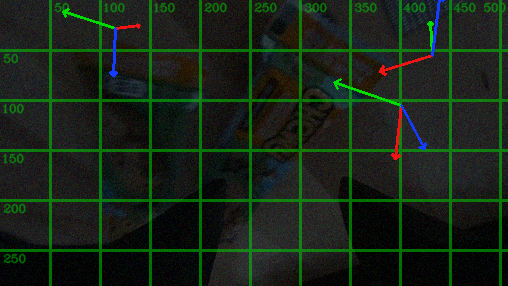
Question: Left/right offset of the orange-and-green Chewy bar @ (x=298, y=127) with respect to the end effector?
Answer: 0.5 centimeters right.

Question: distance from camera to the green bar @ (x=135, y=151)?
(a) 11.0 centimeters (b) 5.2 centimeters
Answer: a

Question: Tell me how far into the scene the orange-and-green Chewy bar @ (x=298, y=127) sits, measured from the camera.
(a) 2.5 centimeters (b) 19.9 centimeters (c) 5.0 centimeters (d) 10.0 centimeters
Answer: d

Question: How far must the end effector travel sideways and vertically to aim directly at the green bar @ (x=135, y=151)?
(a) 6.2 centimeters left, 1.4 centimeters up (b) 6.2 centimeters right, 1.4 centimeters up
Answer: a

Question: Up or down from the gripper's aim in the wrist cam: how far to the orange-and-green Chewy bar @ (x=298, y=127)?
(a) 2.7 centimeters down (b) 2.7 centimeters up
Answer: b

